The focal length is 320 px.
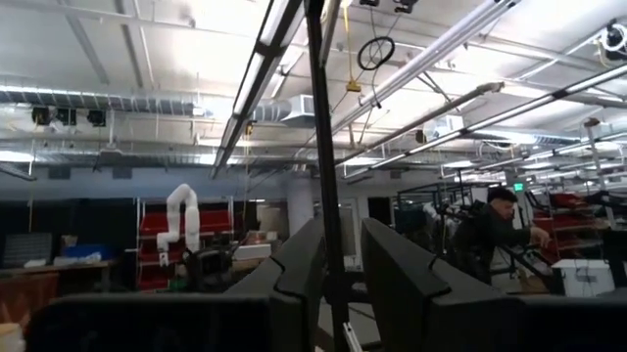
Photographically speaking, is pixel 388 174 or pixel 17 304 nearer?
pixel 17 304

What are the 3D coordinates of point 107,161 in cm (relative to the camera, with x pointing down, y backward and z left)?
(-22.6, -410.8, 272.1)

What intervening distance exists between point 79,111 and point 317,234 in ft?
14.263

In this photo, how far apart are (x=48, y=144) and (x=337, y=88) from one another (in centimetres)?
348.1

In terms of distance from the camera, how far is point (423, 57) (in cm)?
281.7

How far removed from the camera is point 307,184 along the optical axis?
17.395 ft

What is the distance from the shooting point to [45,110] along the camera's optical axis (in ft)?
11.248

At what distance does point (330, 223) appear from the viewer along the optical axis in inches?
32.79

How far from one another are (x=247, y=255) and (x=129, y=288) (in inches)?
82.04

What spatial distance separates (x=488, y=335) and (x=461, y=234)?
9.559ft

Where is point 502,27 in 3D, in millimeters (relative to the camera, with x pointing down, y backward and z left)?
(-1460, -3025, -1795)

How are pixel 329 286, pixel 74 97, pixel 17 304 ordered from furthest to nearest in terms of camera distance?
pixel 74 97
pixel 329 286
pixel 17 304

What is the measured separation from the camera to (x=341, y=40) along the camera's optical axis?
303.5 centimetres

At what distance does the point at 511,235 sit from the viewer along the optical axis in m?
2.605

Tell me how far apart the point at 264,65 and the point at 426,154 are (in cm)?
377.9

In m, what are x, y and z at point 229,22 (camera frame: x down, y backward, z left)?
(-1.316, -2.636, 0.718)

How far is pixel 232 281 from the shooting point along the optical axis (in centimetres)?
64.8

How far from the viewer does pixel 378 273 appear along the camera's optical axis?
8.6cm

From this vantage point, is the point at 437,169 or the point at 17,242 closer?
the point at 17,242

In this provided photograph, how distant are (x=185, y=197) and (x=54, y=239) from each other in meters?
2.273

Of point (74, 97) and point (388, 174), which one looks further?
point (388, 174)

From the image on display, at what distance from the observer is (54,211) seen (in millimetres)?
3706

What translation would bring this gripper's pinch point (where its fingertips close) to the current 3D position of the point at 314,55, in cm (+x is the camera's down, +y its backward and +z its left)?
(-37.6, -80.1, 1.2)

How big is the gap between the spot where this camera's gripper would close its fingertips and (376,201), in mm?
5191

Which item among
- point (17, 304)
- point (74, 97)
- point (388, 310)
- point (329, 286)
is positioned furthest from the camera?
point (74, 97)

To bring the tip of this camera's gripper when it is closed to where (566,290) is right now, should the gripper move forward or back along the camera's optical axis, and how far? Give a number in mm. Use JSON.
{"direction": "forward", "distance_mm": 2086}

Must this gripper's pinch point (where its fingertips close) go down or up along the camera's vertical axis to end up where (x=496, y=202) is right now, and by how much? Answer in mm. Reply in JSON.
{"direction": "down", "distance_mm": 184}
